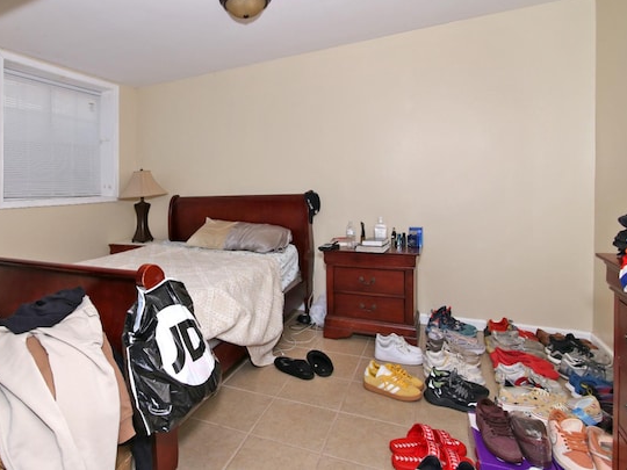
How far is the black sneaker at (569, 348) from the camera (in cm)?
234.5
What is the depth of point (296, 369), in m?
2.316
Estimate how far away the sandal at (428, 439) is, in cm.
158.4
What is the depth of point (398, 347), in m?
2.459
